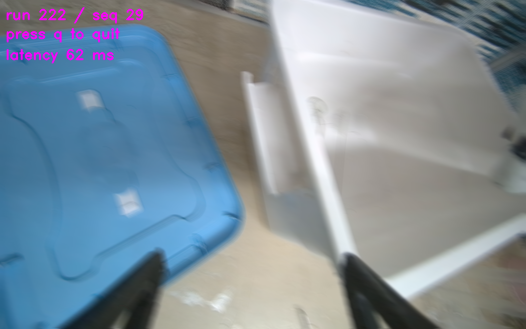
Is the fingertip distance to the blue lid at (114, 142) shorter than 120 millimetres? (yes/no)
No

